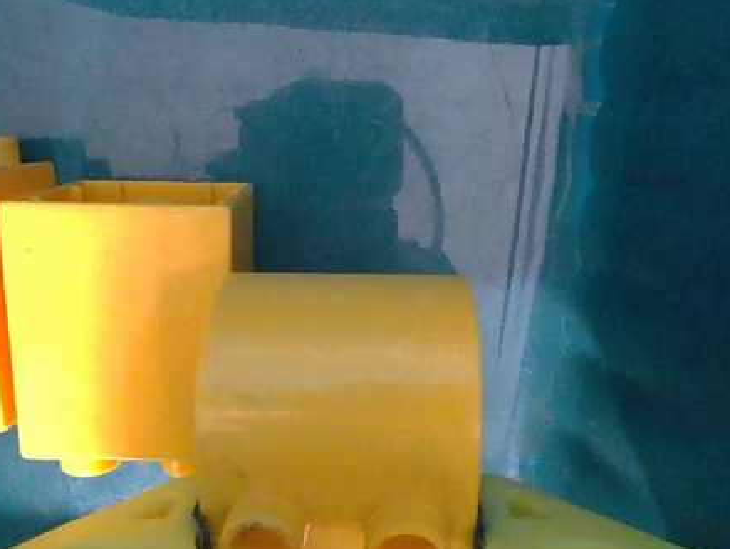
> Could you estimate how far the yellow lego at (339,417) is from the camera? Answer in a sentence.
Along the camera's viewing axis, the yellow lego at (339,417) is 2.8 in out.
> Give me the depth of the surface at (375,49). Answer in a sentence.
The surface at (375,49) appears at a camera distance of 4.6 in.
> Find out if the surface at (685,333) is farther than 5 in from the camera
no
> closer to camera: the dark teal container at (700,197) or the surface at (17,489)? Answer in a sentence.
Of the dark teal container at (700,197) and the surface at (17,489), the camera is closer to the dark teal container at (700,197).
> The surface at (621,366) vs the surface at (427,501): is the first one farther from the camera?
yes
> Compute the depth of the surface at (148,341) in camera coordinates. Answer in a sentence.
In this image, the depth of the surface at (148,341) is roughly 3.7 in.
